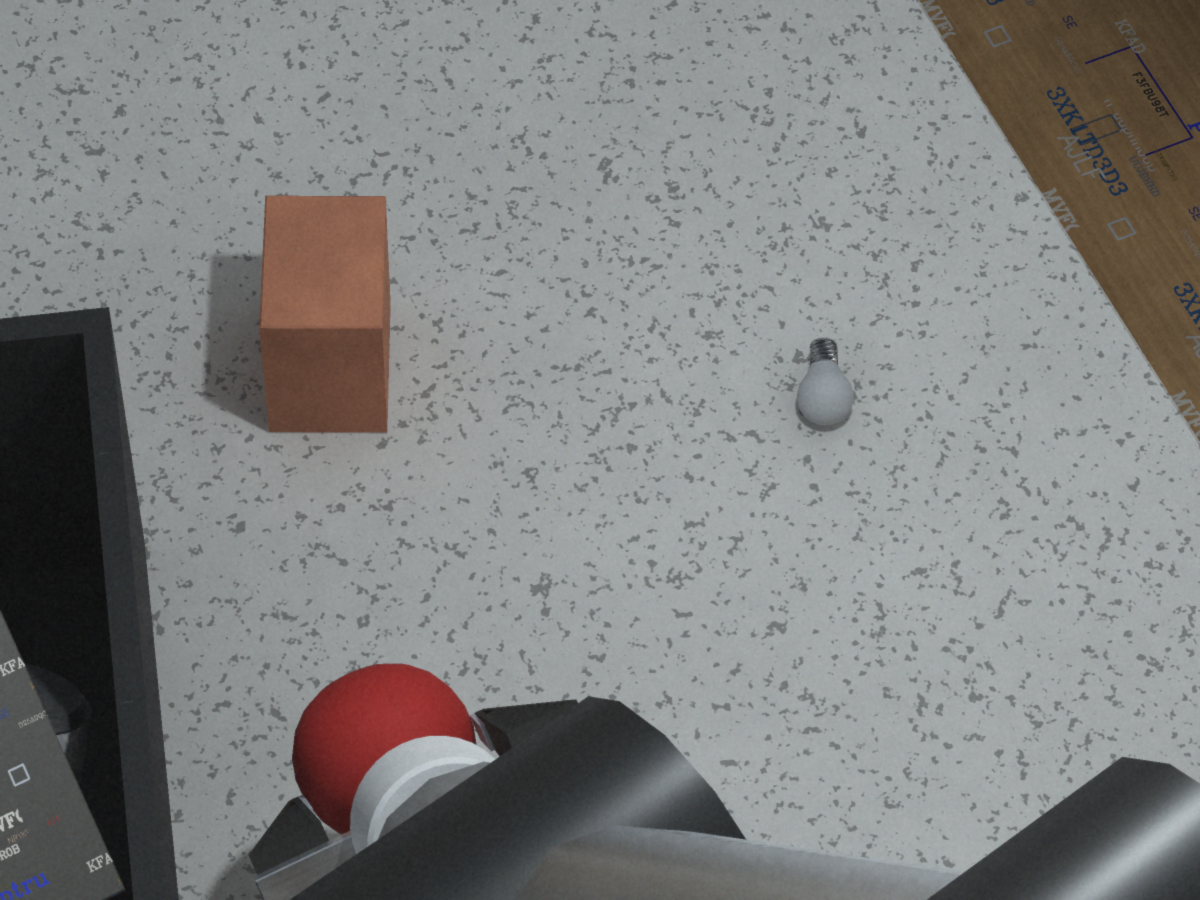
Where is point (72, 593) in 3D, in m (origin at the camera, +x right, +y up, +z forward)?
(-0.214, -0.058, 1.619)

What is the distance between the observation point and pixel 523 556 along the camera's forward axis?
1.636 metres

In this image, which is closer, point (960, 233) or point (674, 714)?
point (674, 714)

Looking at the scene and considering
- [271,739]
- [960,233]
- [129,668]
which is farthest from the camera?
[960,233]

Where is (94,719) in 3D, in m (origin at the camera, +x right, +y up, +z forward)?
(-0.201, -0.107, 1.588)

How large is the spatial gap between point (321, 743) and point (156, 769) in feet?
0.201

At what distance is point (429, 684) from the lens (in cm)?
144.7

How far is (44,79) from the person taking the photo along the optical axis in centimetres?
176.2

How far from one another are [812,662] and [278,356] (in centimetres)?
24.9

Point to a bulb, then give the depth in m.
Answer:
[824, 386], 1.655 m

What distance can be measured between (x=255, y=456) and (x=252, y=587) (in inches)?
2.49

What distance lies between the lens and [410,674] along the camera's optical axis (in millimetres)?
1448

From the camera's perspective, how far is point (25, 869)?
4.427ft

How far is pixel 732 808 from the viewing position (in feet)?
5.170

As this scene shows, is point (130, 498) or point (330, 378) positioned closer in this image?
point (130, 498)

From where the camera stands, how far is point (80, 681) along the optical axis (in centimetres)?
159.7

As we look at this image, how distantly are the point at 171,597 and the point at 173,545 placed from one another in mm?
25

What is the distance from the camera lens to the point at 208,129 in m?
1.749
